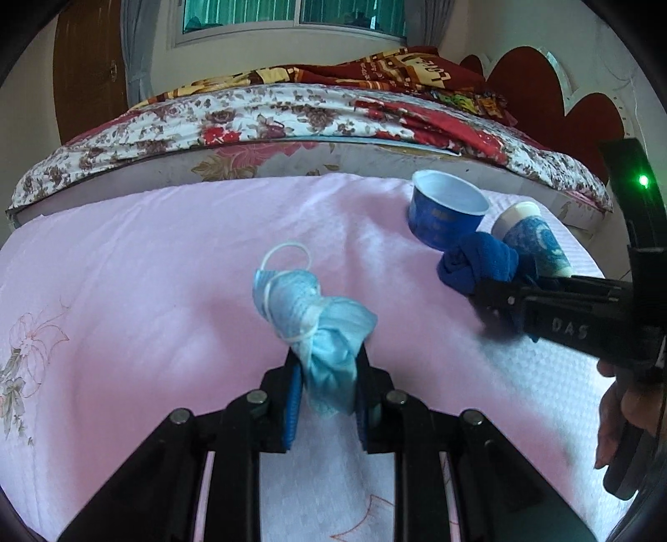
point-to-point distance the sock located at (475, 263)–the floral-covered bed located at (250, 113) (centimetres):
34.6
the floral-covered bed located at (250, 113) depth estimate (centimetres):
29.8
the sock located at (475, 263) z-depth (centimetres):
16.4
estimated depth of pixel (504, 139) (centimetres):
39.2
farther object (the crumpled light-blue face mask located at (317, 317) | pixel (429, 372)):
pixel (429, 372)
depth to pixel (468, 152) (centimetres):
36.5
pixel (467, 229) distance from lens (centimetres):
19.7
